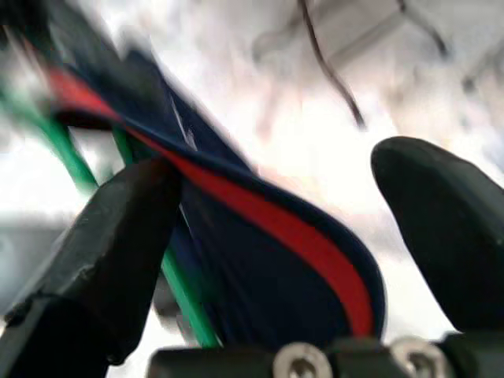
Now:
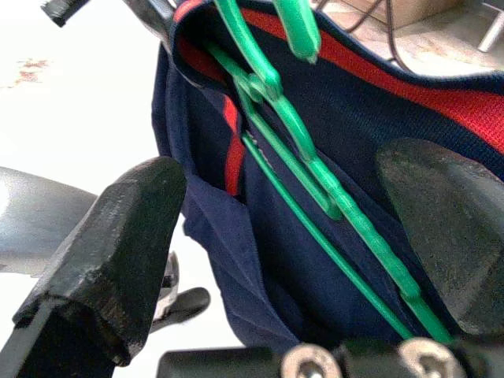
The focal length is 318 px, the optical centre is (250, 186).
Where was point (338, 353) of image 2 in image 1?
on the gripper
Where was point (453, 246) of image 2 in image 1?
on the gripper
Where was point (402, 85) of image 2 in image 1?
moved
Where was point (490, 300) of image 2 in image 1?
on the gripper
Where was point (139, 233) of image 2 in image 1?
on the gripper
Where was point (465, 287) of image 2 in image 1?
on the gripper
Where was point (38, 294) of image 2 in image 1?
on the gripper
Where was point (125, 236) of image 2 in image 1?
on the gripper
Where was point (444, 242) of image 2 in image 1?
on the gripper
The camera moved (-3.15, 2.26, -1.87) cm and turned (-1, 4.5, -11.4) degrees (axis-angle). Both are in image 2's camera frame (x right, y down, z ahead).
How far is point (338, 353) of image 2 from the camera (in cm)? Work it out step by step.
Same point in image 1: it moves with the camera, so can't triangulate
Estimated depth ≈ 6.0 cm
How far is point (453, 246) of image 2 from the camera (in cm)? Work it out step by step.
Same point in image 1: it moves with the camera, so can't triangulate
Estimated depth ≈ 7.0 cm
